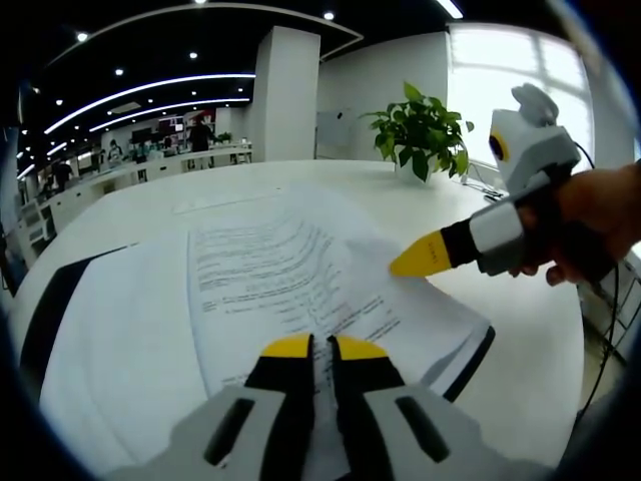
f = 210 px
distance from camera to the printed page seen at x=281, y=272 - 17.7 cm
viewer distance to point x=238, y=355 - 10.2 cm
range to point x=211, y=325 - 11.9 cm
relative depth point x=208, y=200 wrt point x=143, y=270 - 22.6 cm
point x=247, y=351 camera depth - 10.5 cm
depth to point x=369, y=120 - 251.4 cm
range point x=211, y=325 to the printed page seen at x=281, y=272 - 7.6 cm
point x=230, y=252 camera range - 20.0 cm
